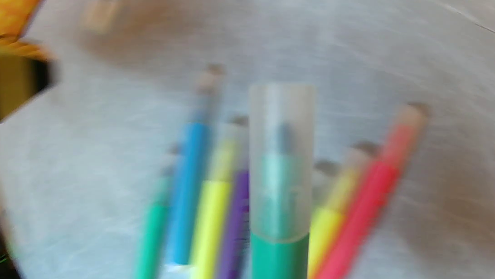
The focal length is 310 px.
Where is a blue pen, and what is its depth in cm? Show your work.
Pixel: (185, 195)
Edge pixels: (180, 162), (205, 166)
Size in the image = √((205 - 180)² + (166 - 162)²) = 25 px
True size ≈ 1.6 cm
Distance from the camera = focal length × true size / size in the image = 310 × 1.6 / 25 = 19.8 cm
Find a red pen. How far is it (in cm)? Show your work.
Pixel: (380, 179)
Edge pixels: (352, 202), (378, 215)
Size in the image = √((378 - 352)² + (215 - 202)²) = 29 px
True size ≈ 1.6 cm
Distance from the camera = focal length × true size / size in the image = 310 × 1.6 / 29 = 17.1 cm
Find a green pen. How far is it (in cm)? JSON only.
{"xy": [281, 108], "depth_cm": 6.4}
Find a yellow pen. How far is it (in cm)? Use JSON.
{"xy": [217, 186], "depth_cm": 18.4}
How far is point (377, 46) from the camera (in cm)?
17.1
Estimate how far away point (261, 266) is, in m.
0.074
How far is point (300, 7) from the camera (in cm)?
18.8
